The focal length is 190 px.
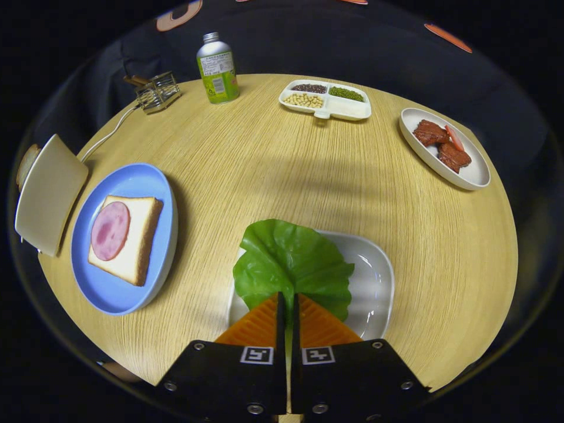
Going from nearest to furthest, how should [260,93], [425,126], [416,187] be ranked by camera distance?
[416,187]
[425,126]
[260,93]

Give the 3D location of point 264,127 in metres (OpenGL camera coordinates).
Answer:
(-0.027, 0.143, -0.261)

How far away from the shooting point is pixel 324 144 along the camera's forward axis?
0.780ft

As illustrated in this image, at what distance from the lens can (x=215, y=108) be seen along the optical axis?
11.95 inches

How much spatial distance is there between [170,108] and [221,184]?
332mm

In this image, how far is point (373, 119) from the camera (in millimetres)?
266

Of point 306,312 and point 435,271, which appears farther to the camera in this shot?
point 435,271

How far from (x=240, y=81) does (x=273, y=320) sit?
1.777ft

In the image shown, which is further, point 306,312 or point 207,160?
point 207,160

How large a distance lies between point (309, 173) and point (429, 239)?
16.6 centimetres

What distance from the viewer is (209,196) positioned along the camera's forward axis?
0.686 ft

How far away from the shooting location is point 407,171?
0.213 meters

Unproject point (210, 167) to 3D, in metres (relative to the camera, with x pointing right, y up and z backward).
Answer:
(-0.092, 0.065, -0.230)

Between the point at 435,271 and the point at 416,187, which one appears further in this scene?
the point at 416,187

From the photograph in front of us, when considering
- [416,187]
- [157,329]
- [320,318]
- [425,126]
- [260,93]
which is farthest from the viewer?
[260,93]

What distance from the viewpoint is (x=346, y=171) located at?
21.5cm

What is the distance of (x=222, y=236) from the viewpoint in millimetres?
185

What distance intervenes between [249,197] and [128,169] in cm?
17.7

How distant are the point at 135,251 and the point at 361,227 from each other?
0.231m

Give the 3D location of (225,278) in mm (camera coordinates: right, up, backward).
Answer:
(-53, -71, -164)

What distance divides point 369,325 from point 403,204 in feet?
0.509

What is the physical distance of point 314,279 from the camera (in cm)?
14.0

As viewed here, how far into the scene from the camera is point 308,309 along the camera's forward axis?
0.367 ft
